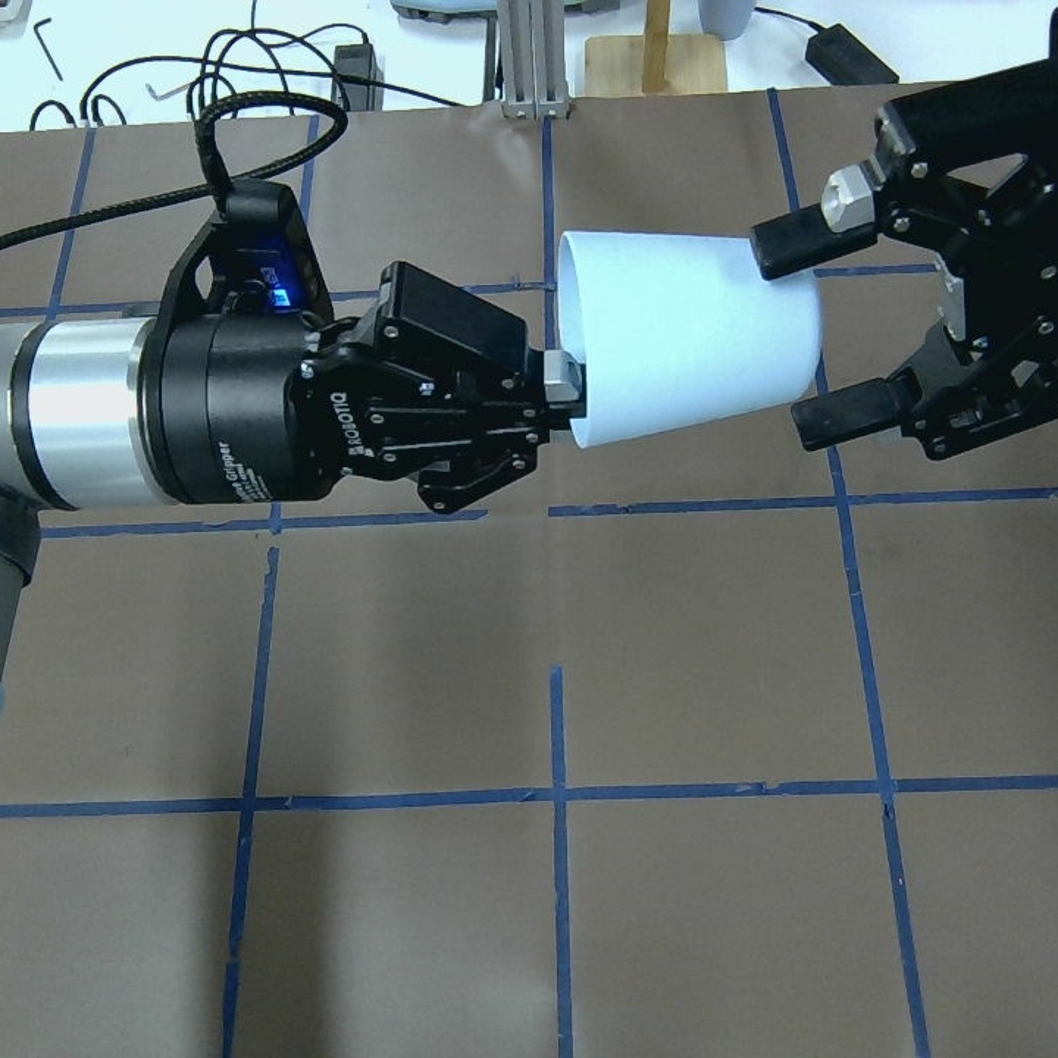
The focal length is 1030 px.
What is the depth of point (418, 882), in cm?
76.6
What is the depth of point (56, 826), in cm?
79.7
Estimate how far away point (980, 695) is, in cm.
79.9
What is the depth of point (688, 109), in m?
1.06
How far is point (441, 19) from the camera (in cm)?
122.9
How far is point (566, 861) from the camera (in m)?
0.77
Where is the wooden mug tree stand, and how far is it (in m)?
(659, 60), 1.161 m
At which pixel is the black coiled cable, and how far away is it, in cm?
(234, 50), 122.9 cm
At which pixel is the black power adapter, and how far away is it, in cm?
(842, 59), 115.4 cm
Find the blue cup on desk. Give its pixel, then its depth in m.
(723, 19), 1.181 m
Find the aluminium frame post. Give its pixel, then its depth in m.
(534, 33), 0.970 m
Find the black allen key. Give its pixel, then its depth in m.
(41, 41), 1.279 m
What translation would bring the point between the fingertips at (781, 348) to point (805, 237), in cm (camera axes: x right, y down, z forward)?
-0.3, -2.8, -4.7
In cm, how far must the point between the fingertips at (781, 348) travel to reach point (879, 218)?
6.5
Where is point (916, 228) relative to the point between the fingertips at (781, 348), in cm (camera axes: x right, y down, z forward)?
3.0, -2.9, -5.3
